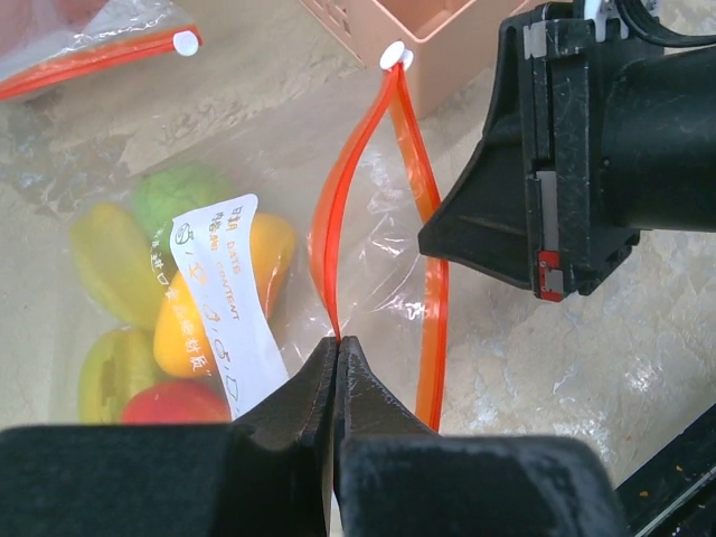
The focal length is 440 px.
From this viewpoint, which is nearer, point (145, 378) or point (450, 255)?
point (450, 255)

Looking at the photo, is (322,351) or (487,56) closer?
(322,351)

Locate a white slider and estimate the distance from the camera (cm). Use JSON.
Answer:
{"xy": [396, 55], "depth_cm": 21.3}

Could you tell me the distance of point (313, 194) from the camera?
334 mm

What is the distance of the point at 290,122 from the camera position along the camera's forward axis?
34.8 centimetres

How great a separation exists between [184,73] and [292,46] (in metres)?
0.096

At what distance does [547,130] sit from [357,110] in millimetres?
223

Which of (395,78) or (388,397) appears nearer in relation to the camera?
(388,397)

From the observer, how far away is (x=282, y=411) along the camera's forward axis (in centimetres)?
8.4

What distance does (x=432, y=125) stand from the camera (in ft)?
1.096

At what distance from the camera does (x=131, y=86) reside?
14.62 inches

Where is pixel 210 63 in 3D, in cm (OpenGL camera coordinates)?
(-13.0, 17.8, -36.7)

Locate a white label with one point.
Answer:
(224,302)

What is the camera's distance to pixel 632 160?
0.430ft

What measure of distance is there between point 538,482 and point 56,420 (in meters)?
0.396

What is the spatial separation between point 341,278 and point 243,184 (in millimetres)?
110

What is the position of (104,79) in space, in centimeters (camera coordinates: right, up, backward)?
(-22.7, 16.8, -37.6)

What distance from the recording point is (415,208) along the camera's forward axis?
0.324 meters

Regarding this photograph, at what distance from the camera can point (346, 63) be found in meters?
0.352
